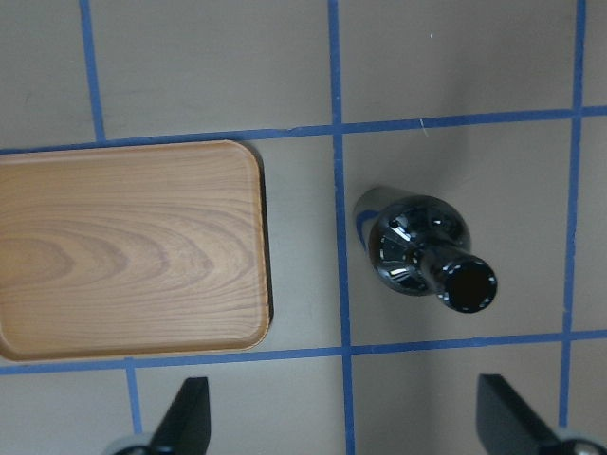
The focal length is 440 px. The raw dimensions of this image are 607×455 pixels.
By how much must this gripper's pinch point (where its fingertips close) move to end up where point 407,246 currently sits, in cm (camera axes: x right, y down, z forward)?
(5.4, -4.6, 12.8)

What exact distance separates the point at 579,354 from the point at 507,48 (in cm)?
34.0

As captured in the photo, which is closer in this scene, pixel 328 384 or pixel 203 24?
pixel 203 24

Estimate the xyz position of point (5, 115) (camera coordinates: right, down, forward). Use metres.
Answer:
(-0.310, -0.118, 0.451)

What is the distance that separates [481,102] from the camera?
446 millimetres

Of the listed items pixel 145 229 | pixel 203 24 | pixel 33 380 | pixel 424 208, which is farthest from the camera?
pixel 33 380

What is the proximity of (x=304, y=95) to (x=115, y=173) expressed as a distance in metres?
0.21

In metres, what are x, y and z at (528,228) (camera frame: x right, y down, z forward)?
(0.236, 0.000, 0.467)

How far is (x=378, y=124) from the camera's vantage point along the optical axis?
17.74 inches

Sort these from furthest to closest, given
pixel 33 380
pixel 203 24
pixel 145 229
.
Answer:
1. pixel 33 380
2. pixel 145 229
3. pixel 203 24

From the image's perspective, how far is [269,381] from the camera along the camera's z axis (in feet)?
1.63

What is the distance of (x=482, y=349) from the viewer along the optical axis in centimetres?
48.9

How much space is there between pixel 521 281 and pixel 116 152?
451mm

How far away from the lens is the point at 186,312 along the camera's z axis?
48.3cm

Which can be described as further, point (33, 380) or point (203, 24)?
point (33, 380)

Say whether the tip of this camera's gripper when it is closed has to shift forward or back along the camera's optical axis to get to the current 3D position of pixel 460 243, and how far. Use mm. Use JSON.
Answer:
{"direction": "forward", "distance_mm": 134}

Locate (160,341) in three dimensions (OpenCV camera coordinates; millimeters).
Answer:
(-161, 125, 489)

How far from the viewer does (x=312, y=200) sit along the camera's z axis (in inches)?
18.25

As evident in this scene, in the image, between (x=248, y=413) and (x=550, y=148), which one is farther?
(x=248, y=413)

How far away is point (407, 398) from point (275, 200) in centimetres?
27.0

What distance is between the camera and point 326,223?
468mm

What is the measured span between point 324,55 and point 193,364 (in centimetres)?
36.1

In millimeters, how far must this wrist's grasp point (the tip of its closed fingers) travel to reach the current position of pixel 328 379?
355

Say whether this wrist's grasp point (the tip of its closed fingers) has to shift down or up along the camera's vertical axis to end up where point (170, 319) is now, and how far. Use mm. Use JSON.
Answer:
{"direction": "down", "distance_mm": 42}

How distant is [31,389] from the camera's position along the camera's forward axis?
50.0 cm

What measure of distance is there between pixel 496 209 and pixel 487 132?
0.08 metres

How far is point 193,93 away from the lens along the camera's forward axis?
0.45m
